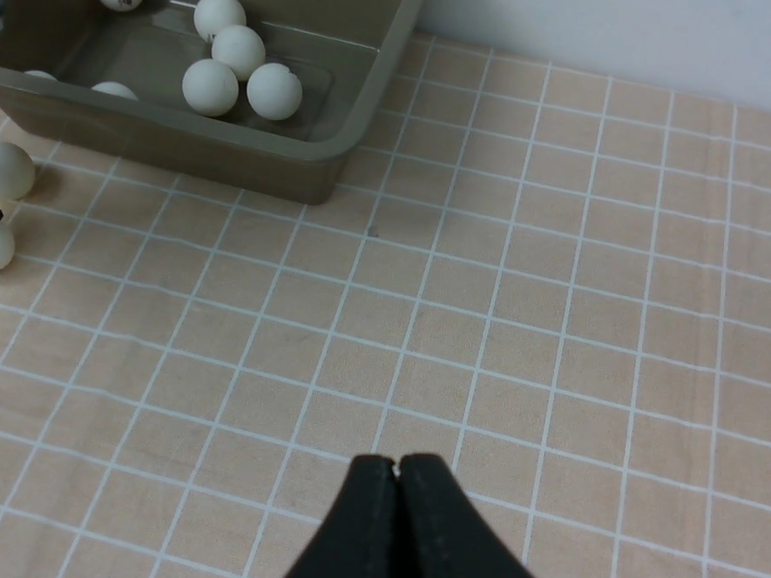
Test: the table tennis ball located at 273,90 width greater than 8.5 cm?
No
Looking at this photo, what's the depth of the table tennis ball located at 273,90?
I'd estimate 56.7 cm.
